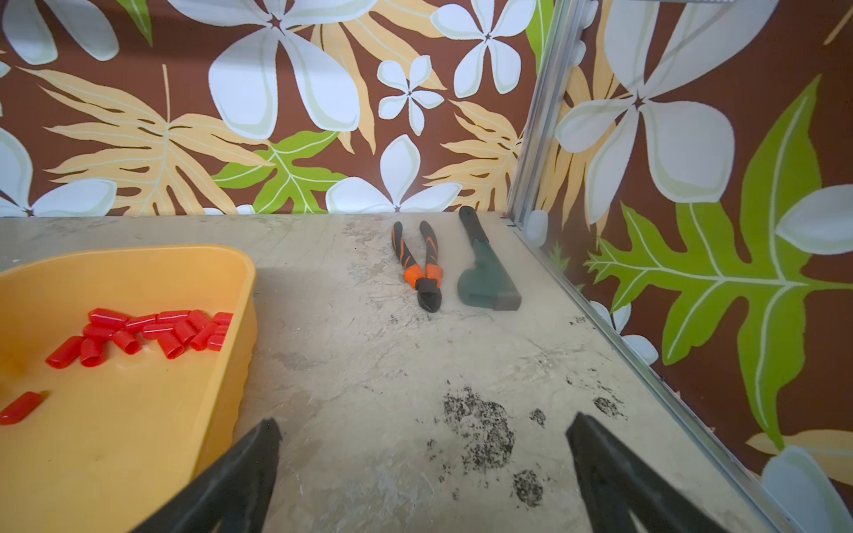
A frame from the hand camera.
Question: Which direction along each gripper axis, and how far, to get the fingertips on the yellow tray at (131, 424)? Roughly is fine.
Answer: The gripper should go 0.19 m to the left, 0.08 m down and 0.06 m forward.

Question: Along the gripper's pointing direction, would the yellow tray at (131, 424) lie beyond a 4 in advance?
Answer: no

